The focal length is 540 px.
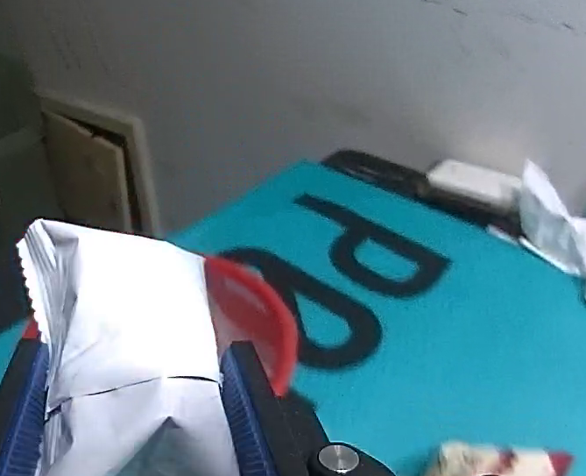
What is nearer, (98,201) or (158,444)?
(158,444)

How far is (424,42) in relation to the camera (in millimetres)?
554

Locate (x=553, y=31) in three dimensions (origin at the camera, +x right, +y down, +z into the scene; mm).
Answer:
(268, -189, 460)

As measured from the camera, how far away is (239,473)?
0.097 metres

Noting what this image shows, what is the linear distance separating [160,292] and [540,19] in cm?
50.3

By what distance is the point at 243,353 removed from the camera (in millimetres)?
105

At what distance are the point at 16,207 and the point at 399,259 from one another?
2.987 feet

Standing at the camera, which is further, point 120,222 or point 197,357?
point 120,222

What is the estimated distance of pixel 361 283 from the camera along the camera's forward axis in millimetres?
457

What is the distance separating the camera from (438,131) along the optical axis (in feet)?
1.964

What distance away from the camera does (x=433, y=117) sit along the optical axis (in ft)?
1.950

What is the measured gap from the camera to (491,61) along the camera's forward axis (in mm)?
516

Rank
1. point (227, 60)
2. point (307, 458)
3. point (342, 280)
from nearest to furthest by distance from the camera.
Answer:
point (307, 458) < point (342, 280) < point (227, 60)

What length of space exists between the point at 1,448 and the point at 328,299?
377 millimetres

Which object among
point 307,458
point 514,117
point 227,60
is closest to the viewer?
point 307,458

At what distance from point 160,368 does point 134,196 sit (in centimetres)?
102.1

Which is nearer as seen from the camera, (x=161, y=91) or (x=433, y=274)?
(x=433, y=274)

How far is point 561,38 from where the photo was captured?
0.457 metres

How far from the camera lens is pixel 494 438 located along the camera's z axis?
0.333 meters

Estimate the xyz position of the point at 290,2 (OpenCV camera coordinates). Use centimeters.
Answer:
(0.9, -28.9, 62.9)

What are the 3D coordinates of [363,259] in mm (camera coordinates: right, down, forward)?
(64, 19, 482)

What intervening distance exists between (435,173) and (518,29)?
0.575 feet

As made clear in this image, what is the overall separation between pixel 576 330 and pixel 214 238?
340 mm
